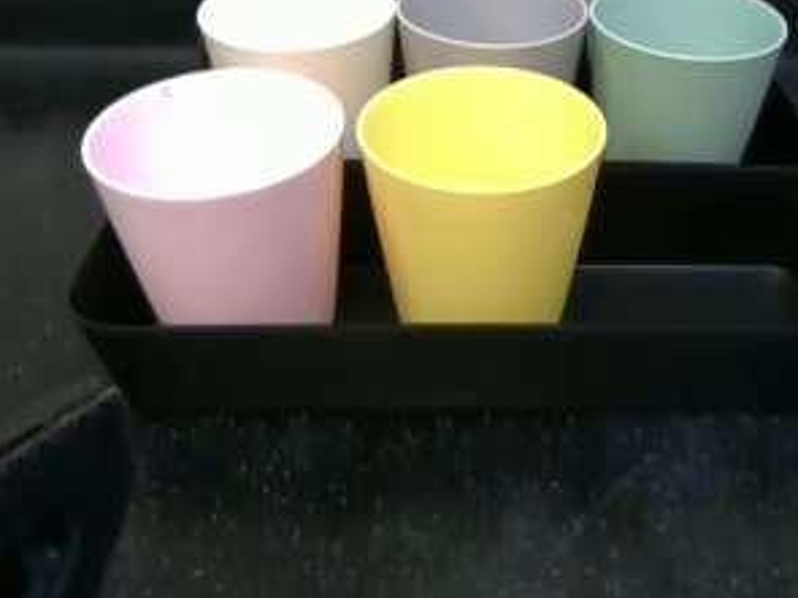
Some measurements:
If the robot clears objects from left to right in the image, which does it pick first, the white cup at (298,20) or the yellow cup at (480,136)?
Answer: the white cup
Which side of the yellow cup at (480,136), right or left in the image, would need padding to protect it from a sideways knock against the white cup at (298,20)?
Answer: left
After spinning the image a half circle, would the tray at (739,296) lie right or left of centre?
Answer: left
